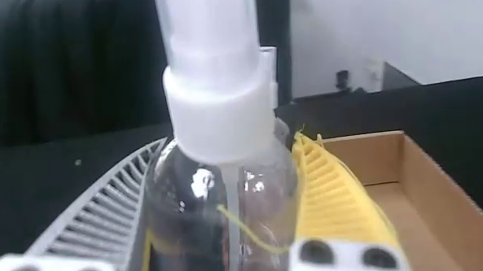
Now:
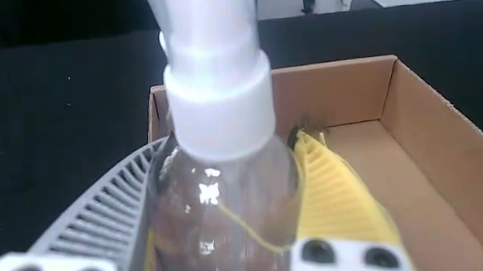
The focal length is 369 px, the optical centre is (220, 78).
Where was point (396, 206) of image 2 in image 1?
[410, 251]
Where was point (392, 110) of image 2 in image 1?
[403, 174]
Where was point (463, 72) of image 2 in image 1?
[469, 143]
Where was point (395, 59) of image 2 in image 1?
[401, 133]
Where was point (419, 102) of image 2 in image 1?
[421, 167]
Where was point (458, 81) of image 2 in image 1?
[464, 150]
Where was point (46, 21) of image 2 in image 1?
[120, 108]
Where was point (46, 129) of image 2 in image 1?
hidden
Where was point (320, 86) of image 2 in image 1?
[342, 155]
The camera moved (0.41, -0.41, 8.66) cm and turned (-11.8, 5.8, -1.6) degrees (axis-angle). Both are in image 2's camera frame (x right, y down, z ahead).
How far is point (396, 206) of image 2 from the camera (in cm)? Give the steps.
Match in image 1: (410, 251)
Lens distortion: small
With the camera's turn undone = (410, 251) rotated by (11.8, -5.8, 1.6) degrees = (350, 164)
Shift in x = 350 - 396 = -46 px
Pixels from centre = 350 - 220 = 130 px
Depth = (focal length · move right - pixels from centre · move ahead) / shift = (369 · 0.41 - 130 · 8.66) / (-46) = (151.29 - 1125.8) / (-46) = -974.51 / (-46) = 21.2 cm
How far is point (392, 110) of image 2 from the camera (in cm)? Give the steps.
Match in image 1: (403, 174)
Lens distortion: small
With the camera's turn undone = (403, 174) rotated by (11.8, -5.8, 1.6) degrees = (352, 98)
Shift in x = 352 - 392 = -40 px
Pixels from centre = 352 - 220 = 132 px
Depth = (focal length · move right - pixels from centre · move ahead) / shift = (369 · 0.41 - 132 · 8.66) / (-40) = (151.29 - 1143.12) / (-40) = -991.83 / (-40) = 24.8 cm
